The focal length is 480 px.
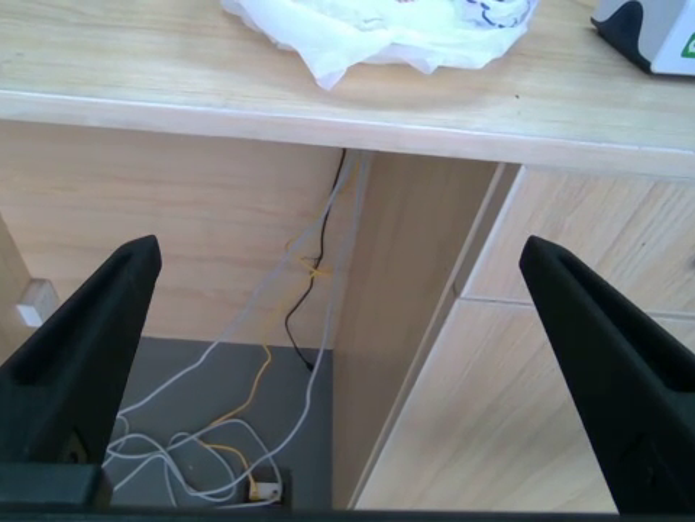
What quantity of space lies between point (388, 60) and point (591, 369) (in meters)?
0.237

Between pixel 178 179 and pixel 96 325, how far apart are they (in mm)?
869

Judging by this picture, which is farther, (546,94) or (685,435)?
(546,94)

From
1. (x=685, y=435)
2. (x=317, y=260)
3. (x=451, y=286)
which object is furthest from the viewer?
(x=317, y=260)

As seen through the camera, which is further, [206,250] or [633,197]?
[206,250]

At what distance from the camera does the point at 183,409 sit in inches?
44.35

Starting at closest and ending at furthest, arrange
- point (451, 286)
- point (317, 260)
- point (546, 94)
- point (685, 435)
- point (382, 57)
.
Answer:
point (685, 435)
point (382, 57)
point (546, 94)
point (451, 286)
point (317, 260)

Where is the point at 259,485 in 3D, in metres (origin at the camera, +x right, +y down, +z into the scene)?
(-0.192, 0.489, 1.035)

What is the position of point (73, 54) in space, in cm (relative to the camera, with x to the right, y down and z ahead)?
(-17.8, -13.4, 30.2)

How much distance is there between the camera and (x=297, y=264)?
3.479 feet

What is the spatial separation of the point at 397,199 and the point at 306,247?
17.37 inches

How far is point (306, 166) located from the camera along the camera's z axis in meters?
0.883

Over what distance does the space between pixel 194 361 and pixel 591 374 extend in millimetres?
1213

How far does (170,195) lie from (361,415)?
0.550 metres

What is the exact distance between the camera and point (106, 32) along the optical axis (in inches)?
13.19

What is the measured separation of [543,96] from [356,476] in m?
0.616

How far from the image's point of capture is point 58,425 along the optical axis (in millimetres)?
74

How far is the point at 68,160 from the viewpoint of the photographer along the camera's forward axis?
2.836 feet

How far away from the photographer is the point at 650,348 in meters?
0.100

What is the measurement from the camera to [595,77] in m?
0.364

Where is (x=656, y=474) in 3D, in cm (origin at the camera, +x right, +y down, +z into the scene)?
(5.3, 3.7, 8.7)

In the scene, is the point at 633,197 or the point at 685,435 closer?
the point at 685,435

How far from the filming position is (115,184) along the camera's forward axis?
0.907 metres
